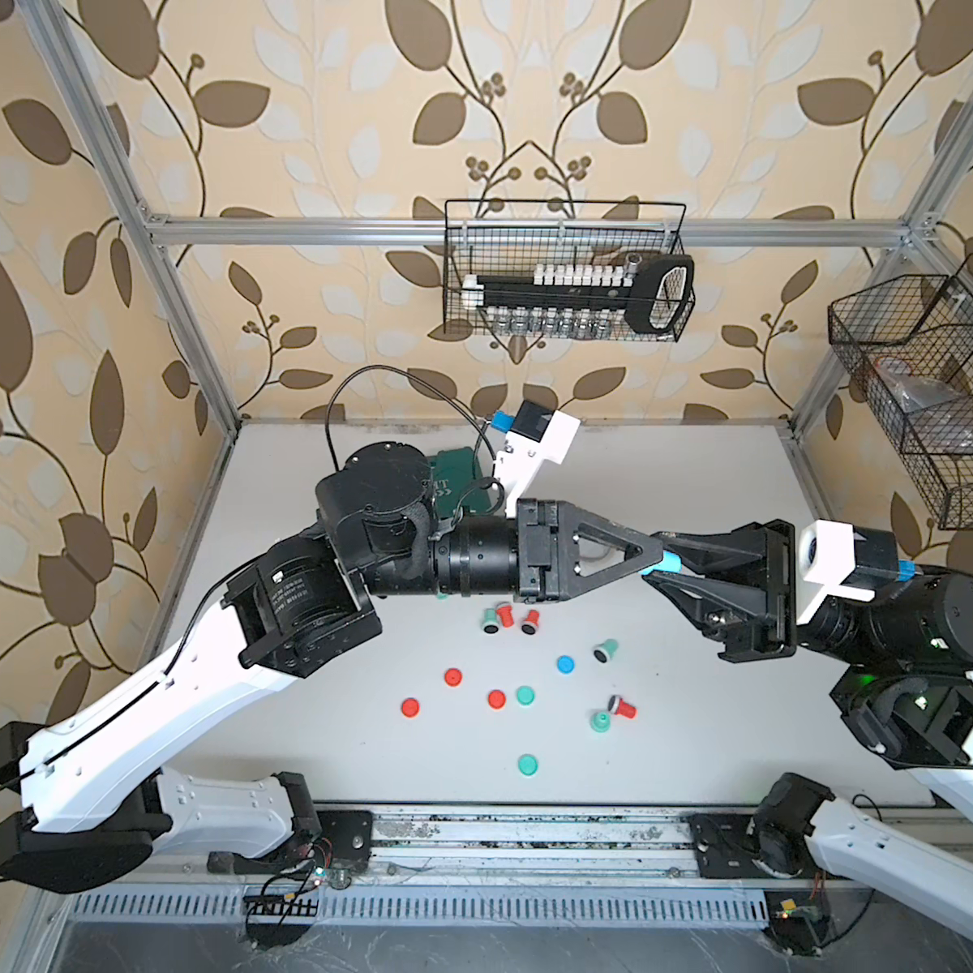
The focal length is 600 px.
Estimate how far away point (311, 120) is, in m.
0.825
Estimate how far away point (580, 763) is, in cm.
82.4
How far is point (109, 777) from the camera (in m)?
0.381
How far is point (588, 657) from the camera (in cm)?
91.6
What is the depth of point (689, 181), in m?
0.888
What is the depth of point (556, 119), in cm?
82.3
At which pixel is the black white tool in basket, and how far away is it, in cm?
(655, 295), 85.3 cm
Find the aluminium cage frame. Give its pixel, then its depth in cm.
(905, 233), 91.9 cm
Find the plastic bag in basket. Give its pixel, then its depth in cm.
(941, 418), 71.5 cm
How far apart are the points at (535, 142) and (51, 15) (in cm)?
61.7
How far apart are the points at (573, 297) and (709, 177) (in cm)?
27.3
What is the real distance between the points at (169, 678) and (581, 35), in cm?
84.7
